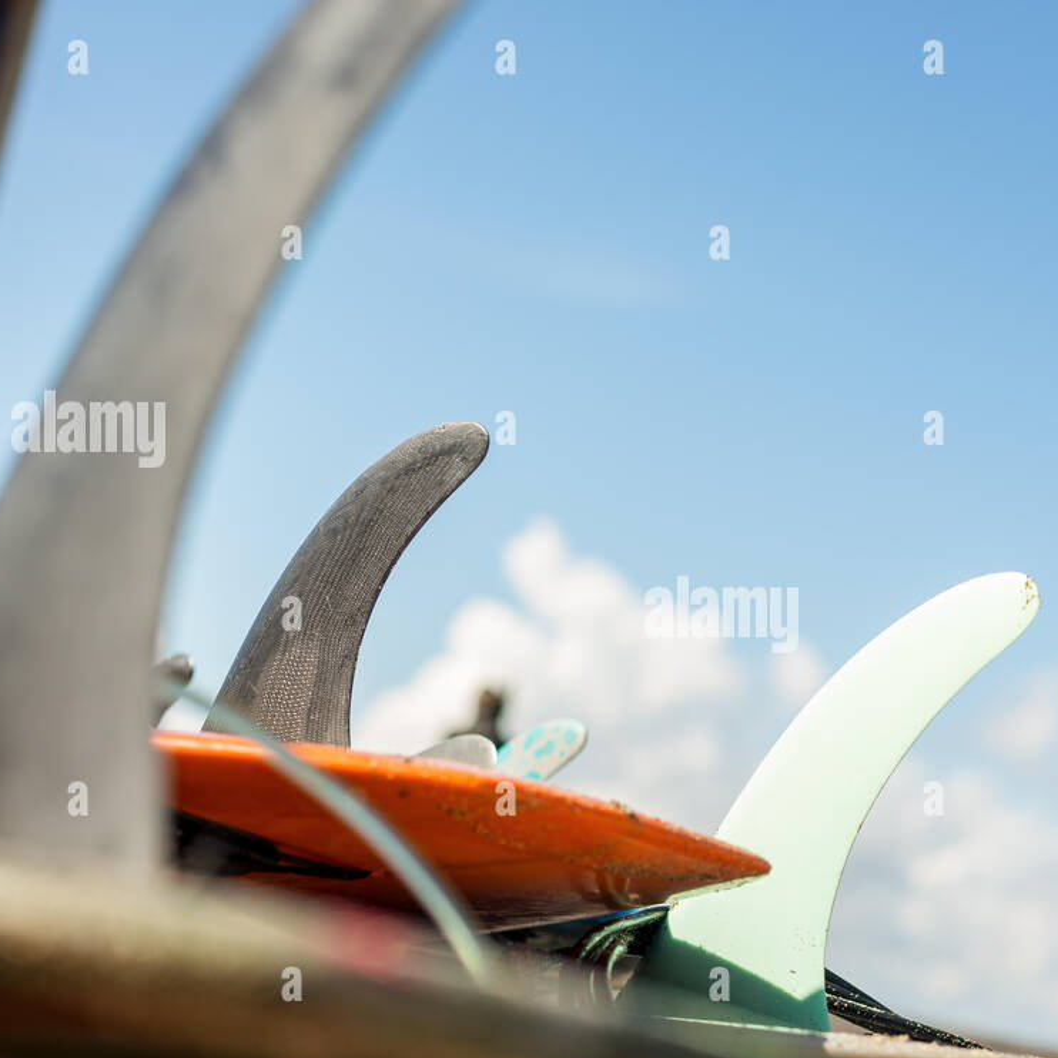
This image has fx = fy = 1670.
Operator: So how long's the surfboard fin seen at 822,812? Give it in cm. Return JSON.
Robot: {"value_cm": 23.0}
